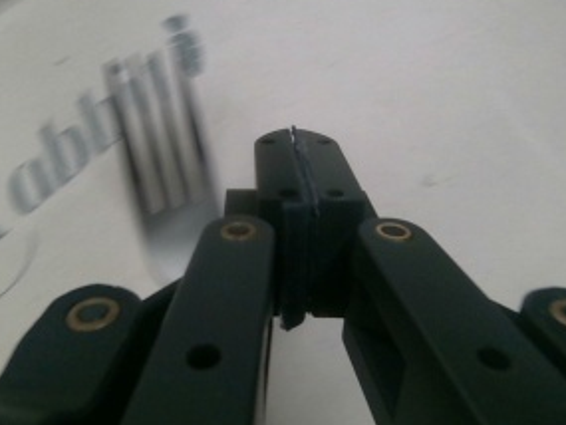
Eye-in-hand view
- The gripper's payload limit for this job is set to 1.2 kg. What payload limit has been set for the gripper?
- The payload limit is set to 1.2 kg.
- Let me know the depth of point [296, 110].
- 0.135 m or so.
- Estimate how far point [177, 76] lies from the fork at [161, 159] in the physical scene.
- About 0.026 m, straight-line.
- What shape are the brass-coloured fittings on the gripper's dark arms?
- Round, like rings
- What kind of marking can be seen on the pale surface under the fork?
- It has large grey-blue printed lettering on it.
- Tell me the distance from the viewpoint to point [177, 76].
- About 0.127 m.
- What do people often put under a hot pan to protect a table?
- A trivet
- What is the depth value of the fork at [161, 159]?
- Around 0.123 m.
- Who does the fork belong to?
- The photo doesn't show who owns the fork, so I can't tell.
